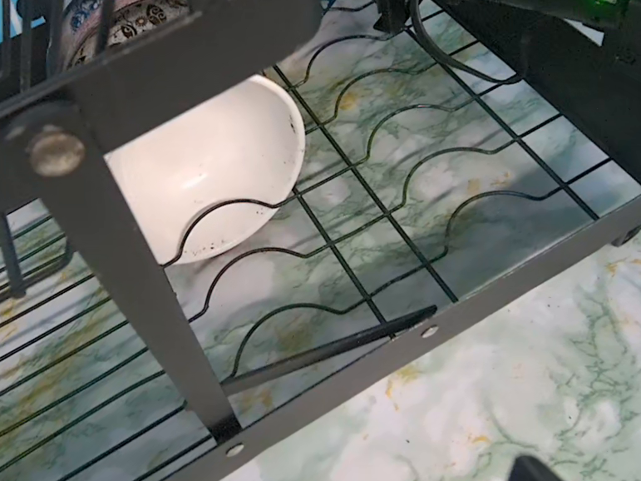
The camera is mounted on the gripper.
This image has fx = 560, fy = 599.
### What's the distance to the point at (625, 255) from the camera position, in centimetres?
about 34.4 centimetres

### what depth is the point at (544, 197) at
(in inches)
about 13.2 inches

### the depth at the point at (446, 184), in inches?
about 14.2 inches

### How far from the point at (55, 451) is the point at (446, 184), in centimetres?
about 26.6 centimetres

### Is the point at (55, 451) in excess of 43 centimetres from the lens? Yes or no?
no

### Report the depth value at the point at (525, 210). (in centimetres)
about 35.3 centimetres

